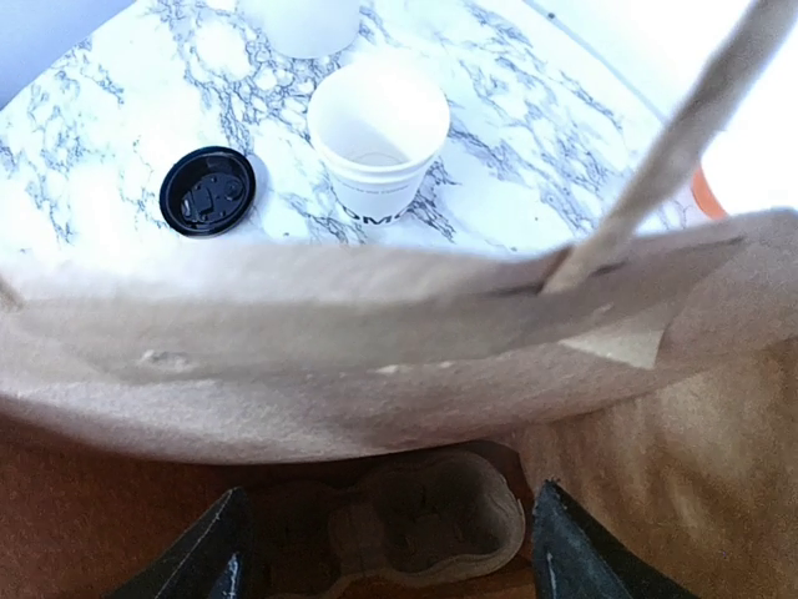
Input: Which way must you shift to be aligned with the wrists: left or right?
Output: left
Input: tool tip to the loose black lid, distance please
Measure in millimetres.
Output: 347
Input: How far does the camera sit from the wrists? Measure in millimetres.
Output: 62
